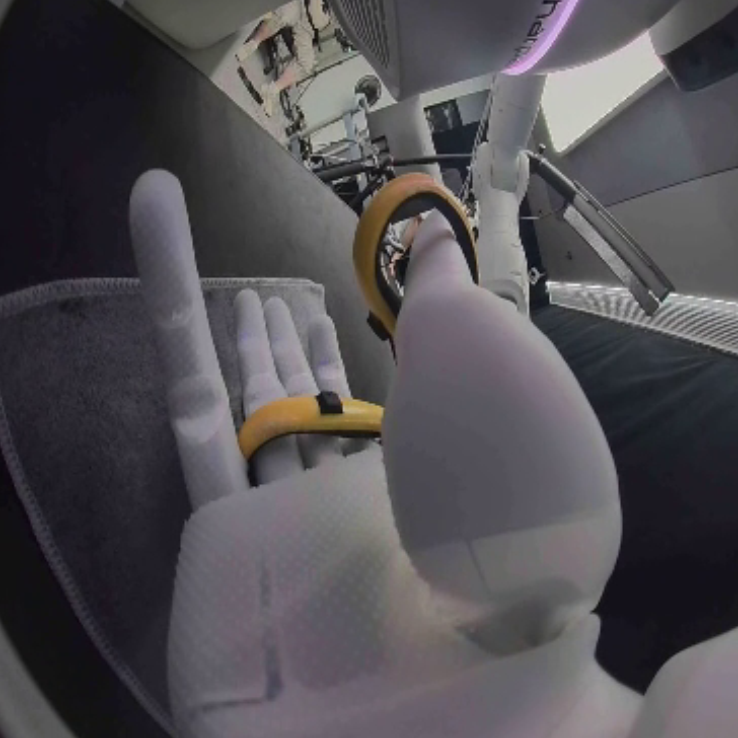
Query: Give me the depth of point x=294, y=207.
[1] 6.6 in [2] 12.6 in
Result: [2]
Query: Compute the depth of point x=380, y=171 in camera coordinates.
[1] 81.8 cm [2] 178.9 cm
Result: [1]
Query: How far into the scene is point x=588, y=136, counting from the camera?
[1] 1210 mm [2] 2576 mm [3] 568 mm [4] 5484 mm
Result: [1]
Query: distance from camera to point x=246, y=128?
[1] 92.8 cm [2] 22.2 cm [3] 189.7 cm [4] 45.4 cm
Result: [2]
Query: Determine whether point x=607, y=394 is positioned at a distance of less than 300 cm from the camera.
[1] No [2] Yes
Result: [2]
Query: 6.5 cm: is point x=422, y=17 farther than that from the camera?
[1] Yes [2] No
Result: [1]
